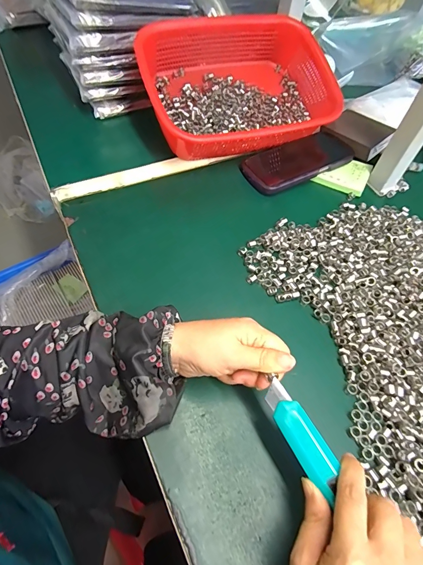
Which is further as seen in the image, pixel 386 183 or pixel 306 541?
pixel 386 183

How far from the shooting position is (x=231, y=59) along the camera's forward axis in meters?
0.57

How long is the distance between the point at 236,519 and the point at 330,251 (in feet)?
1.00

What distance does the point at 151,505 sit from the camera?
65.1cm

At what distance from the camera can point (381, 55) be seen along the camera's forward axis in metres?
0.73

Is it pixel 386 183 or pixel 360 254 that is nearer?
pixel 360 254

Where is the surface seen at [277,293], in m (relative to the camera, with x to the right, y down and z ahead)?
(0.077, 0.013, 0.391)

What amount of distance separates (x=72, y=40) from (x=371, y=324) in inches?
21.73

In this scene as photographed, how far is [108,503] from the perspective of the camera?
443mm

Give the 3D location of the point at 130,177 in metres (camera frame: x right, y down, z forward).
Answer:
(-0.117, -0.150, 0.484)

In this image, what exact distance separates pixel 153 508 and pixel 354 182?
0.69 metres

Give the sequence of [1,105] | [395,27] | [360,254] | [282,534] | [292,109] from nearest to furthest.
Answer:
[282,534] → [360,254] → [292,109] → [395,27] → [1,105]

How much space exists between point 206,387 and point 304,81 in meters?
0.60

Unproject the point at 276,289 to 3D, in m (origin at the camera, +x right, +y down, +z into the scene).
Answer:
(0.076, 0.008, 0.393)

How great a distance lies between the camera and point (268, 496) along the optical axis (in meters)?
0.28

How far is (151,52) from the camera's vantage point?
0.50 metres

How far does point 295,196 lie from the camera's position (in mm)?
508

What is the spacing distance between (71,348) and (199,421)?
132mm

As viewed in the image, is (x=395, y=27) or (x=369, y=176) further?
(x=395, y=27)

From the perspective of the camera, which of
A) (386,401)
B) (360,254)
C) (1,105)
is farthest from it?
(1,105)

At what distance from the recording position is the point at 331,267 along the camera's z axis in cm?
41.5

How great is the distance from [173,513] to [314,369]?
186mm

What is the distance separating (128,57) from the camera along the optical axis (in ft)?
1.73
